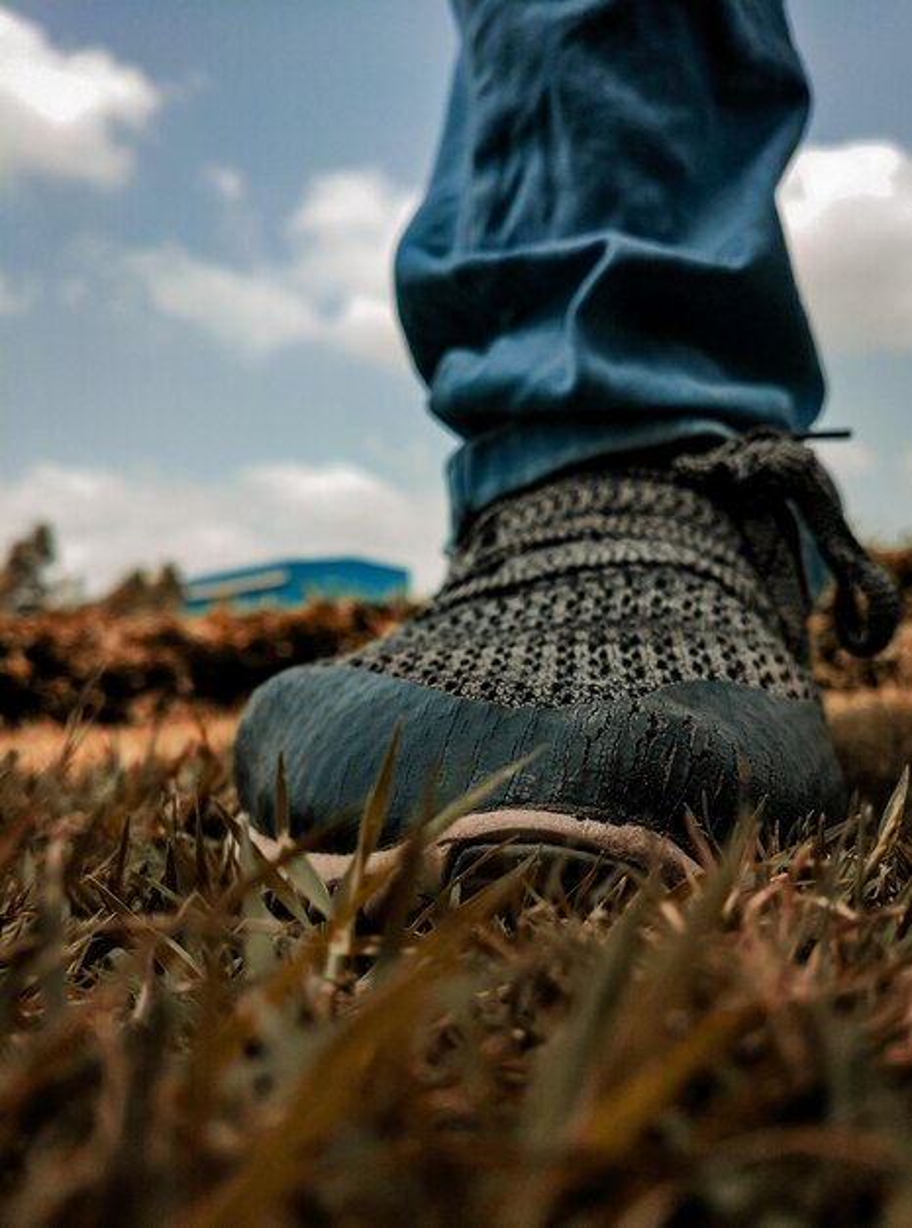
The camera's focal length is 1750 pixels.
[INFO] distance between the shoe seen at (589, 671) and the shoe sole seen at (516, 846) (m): 0.050
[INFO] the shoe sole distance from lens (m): 0.277
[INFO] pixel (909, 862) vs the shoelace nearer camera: pixel (909, 862)
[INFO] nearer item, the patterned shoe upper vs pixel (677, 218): patterned shoe upper
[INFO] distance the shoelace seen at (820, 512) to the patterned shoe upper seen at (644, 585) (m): 0.061
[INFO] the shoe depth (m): 0.318
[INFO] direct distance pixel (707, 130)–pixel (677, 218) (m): 0.025
